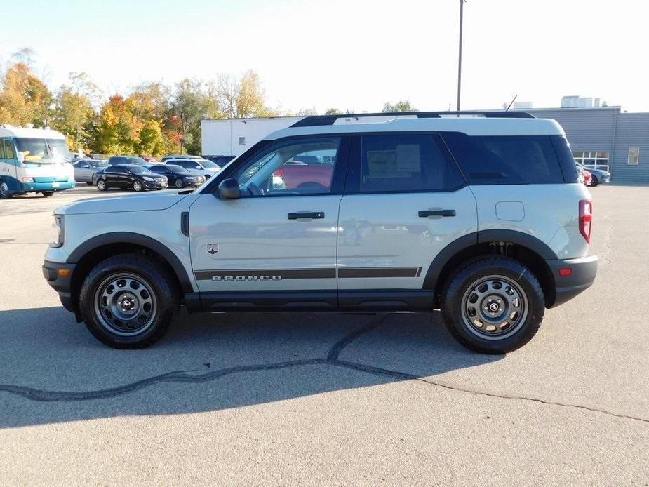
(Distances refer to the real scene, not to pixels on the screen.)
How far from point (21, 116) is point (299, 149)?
5589 centimetres

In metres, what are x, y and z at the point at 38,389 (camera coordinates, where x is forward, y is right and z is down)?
(4.11, -2.08, 1.07)

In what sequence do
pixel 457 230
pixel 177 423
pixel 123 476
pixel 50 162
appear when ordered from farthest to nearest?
pixel 50 162 > pixel 457 230 > pixel 177 423 > pixel 123 476

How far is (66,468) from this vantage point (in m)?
3.08

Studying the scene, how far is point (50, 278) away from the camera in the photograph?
4.95m

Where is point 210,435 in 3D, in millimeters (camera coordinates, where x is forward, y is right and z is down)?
(3426, -694, 1165)

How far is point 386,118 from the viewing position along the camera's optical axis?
5094mm

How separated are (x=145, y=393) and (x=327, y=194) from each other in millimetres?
2096

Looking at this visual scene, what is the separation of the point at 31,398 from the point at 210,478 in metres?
1.79

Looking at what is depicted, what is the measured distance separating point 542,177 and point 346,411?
2547mm

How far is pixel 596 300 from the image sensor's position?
6562 mm

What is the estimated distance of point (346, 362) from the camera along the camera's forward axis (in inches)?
181

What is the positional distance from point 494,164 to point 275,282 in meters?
2.11

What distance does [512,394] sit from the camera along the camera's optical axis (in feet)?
13.1

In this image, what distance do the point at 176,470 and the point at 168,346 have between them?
2116mm

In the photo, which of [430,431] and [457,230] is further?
[457,230]

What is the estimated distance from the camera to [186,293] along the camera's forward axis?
4859 millimetres

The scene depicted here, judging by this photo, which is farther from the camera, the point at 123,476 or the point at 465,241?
the point at 465,241

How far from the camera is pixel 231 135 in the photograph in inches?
1740

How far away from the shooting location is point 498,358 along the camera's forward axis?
15.4 ft

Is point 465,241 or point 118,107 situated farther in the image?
point 118,107

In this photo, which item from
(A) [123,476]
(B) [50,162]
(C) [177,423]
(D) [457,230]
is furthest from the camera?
(B) [50,162]

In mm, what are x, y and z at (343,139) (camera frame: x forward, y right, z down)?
(4848, 163, -895)
